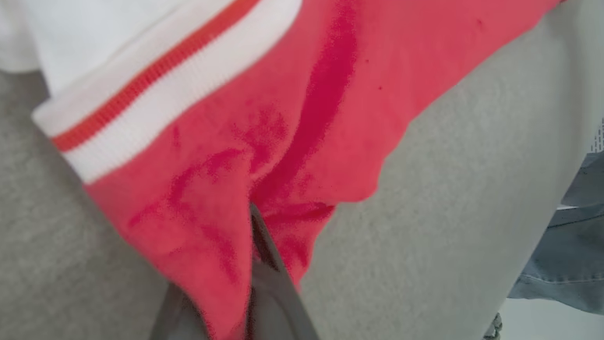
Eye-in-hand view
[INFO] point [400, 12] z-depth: 6.9 inches
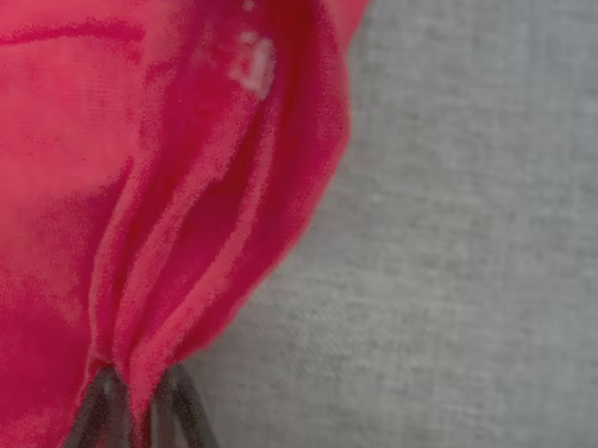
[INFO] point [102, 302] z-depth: 3.5 inches
